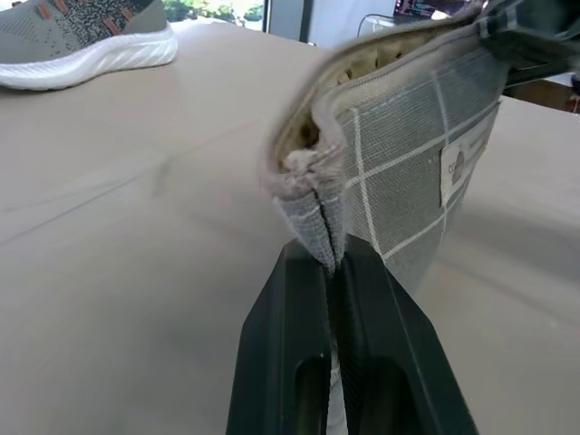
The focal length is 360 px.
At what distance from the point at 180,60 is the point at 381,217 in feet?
1.314

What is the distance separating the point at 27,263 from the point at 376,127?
0.594ft

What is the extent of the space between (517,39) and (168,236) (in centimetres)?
19.1

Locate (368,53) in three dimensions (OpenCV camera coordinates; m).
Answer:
(0.024, -0.052, 0.109)

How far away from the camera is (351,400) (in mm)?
65

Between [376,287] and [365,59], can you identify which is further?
[365,59]

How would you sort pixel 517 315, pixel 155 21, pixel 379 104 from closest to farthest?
pixel 379 104, pixel 517 315, pixel 155 21

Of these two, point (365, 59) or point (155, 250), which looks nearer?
point (365, 59)

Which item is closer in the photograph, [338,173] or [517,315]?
[338,173]

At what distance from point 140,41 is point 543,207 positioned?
41.0 centimetres

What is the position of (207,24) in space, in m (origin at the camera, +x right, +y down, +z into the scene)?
(-0.131, -0.313, 0.567)

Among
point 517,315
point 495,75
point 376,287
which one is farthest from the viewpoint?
point 517,315

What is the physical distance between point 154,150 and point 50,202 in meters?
0.083

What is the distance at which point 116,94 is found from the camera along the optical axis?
340 millimetres

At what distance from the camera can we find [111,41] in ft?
1.151

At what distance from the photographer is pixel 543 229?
0.260 metres

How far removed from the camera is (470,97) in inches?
5.63

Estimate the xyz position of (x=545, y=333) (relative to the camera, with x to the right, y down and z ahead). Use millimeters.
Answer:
(137, 60, 191)

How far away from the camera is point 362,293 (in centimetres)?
6.6

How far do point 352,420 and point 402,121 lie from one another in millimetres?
90

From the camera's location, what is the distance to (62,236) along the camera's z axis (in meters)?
0.197

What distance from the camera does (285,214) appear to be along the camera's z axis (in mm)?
72

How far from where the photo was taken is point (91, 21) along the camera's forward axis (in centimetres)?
33.0
